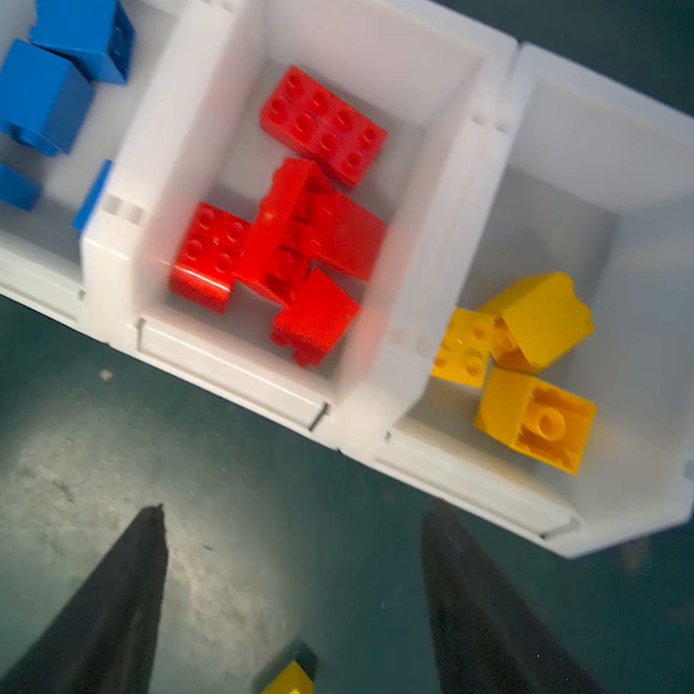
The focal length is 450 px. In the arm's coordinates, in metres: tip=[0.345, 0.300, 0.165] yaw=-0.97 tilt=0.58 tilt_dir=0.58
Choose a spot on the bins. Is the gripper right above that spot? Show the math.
Bins: at (231, 379)
Spot straight below the gripper: (274, 424)
Offset right in the picture ≈ -0.021 m
Offset up in the picture ≈ 0.021 m
Picture right, in the arm's axes = (cos(yaw), sin(yaw)) = (cos(-0.97), sin(-0.97)) = (0.565, -0.825)
Picture up, in the arm's axes = (-sin(yaw), cos(yaw)) = (0.825, 0.565)
Move = offset right × picture right + offset up × picture up = -0.021 × (0.565, -0.825) + 0.021 × (0.825, 0.565) = (0.005, 0.029) m
Goal = tip + move = (0.345, 0.300) + (0.005, 0.029) = (0.350, 0.329) m
Length of the move = √(0.005² + 0.029²) = 0.029 m
Lined up (within 0.02 m)? 0.029 ≥ 0.02, so no
